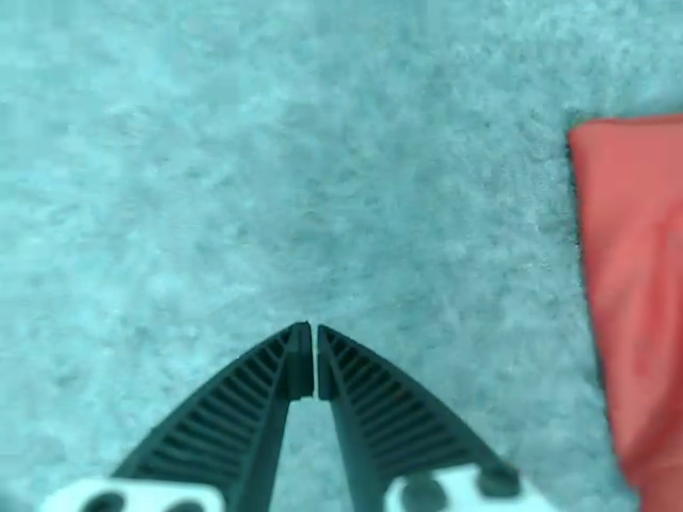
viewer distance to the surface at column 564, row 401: 6.5 in
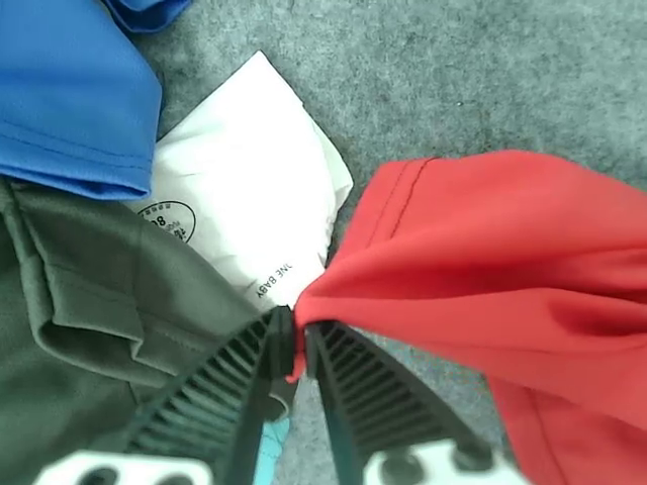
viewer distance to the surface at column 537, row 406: 7.5 in
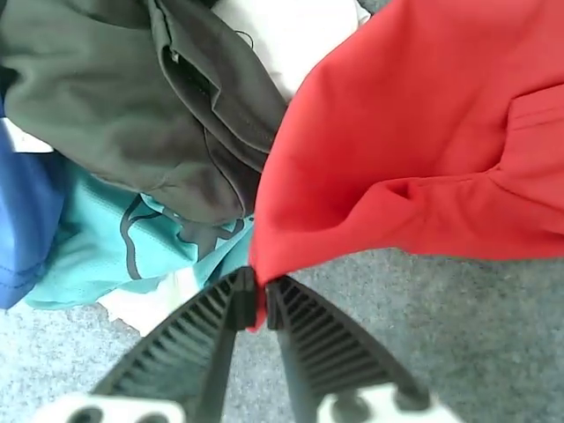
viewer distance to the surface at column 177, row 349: 3.6 in
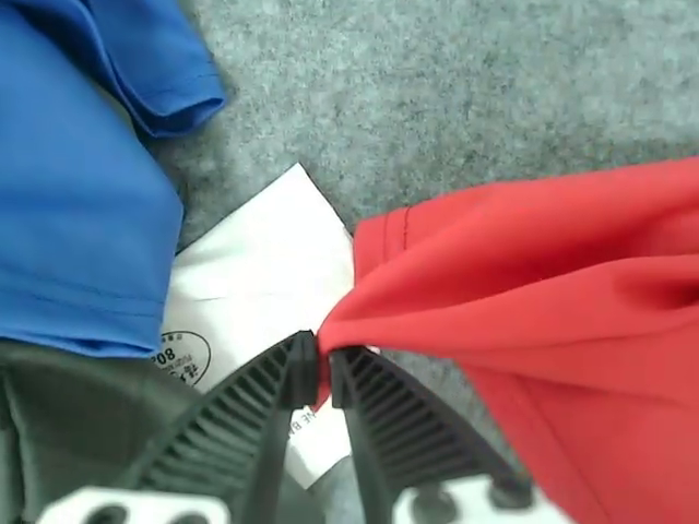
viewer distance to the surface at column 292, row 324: 6.7 in
